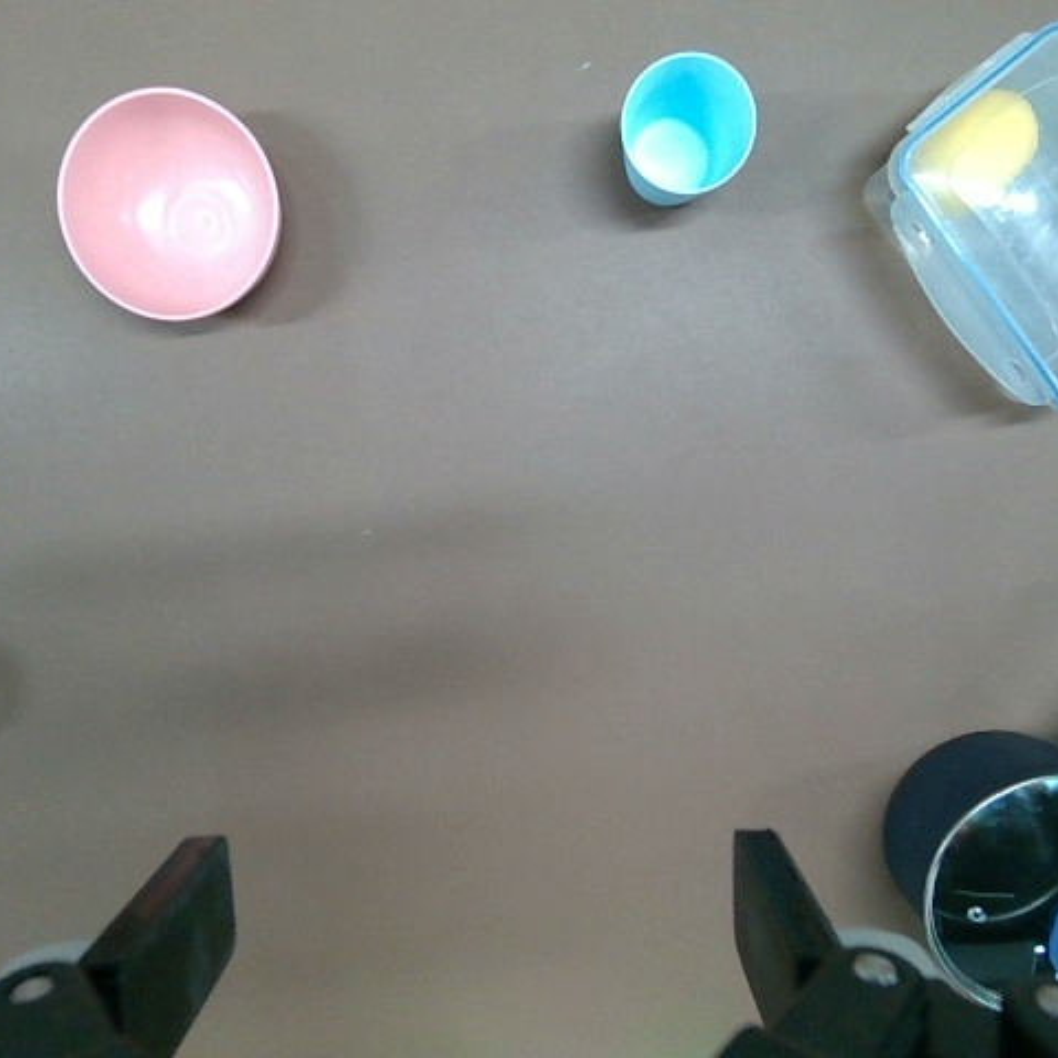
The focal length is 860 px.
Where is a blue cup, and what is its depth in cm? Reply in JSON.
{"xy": [686, 111], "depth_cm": 54.1}
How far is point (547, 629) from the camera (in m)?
0.614
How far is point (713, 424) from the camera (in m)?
0.588
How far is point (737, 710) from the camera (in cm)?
62.3
